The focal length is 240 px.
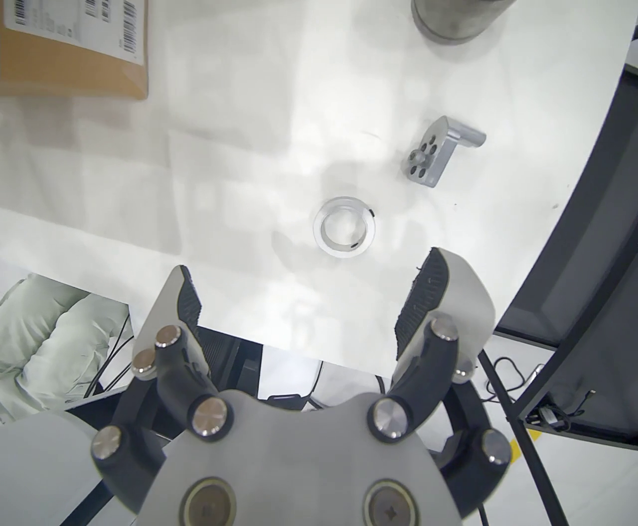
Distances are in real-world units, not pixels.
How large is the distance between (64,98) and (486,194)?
1.269 feet

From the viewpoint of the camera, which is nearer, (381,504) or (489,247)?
(381,504)

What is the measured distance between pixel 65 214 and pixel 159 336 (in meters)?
0.31

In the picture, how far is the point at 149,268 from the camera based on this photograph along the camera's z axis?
265mm

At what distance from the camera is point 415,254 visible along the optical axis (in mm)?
195

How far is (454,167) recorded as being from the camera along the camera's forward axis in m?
0.16

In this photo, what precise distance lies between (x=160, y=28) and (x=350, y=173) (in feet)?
0.61

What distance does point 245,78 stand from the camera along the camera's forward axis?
0.17 m

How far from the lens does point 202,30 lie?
164mm

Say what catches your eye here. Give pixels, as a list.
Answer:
- metal ring [346,251]

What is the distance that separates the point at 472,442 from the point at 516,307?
2.879 ft

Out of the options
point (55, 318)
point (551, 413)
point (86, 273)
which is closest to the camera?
point (86, 273)

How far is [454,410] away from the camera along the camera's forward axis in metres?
0.07

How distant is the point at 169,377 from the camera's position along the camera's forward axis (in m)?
0.07

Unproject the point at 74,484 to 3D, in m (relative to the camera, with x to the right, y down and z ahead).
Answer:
(-0.270, 0.267, 0.230)

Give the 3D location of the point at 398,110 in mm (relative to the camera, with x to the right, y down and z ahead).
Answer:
(61, -99, 159)

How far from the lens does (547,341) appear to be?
2.314 ft

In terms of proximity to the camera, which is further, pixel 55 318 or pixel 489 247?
pixel 55 318
